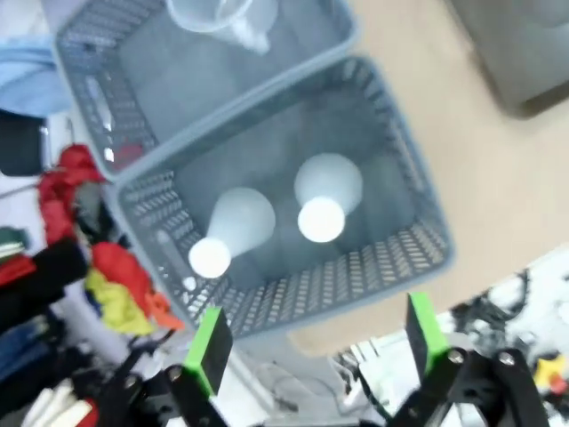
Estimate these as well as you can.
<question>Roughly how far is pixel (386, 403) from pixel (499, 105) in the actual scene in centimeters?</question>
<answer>64.0</answer>
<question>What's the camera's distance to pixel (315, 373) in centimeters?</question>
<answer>159.7</answer>
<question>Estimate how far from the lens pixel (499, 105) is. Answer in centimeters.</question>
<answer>33.6</answer>
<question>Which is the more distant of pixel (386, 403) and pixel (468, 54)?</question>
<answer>pixel (386, 403)</answer>
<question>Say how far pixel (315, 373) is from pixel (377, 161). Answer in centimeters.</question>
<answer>151.2</answer>
